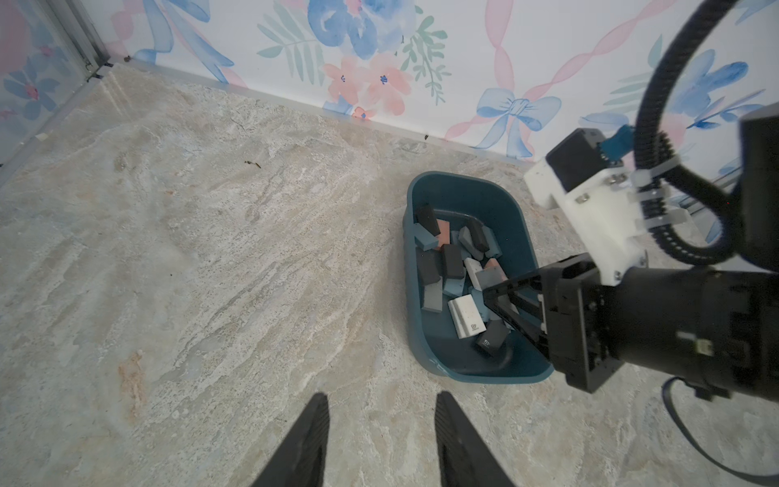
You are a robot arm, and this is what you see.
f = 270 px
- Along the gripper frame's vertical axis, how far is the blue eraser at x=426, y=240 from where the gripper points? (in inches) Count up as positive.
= -3
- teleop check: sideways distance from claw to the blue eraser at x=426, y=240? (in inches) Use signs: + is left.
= -2
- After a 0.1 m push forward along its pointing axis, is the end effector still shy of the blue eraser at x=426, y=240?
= Yes
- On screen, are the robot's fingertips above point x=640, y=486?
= Yes
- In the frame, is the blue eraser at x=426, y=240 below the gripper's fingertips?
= No
